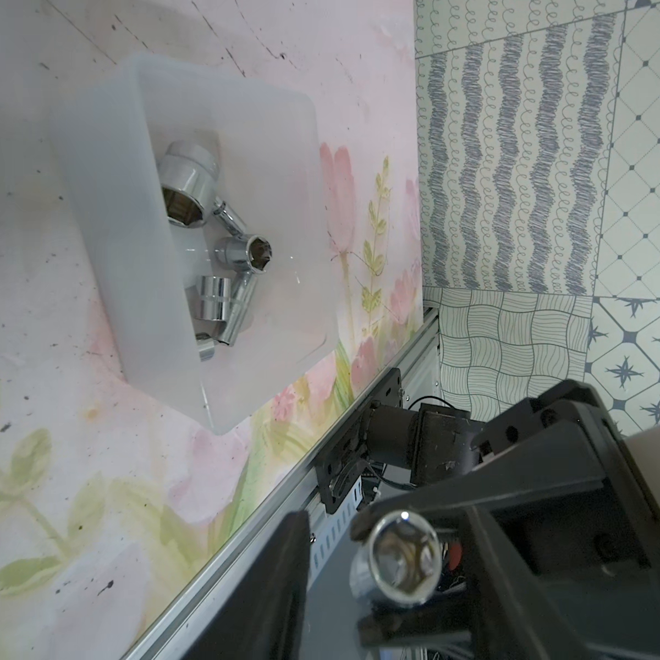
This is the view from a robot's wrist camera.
The gripper's vertical error to the socket at [396, 557], expressed in its own frame, is 0.2 cm down.
As far as I can tell, the socket at [396, 557] is 9.1 cm from the camera.
Centering the tool tip on the socket at [396, 557] calls for a sideways translation of 0.3 cm right.
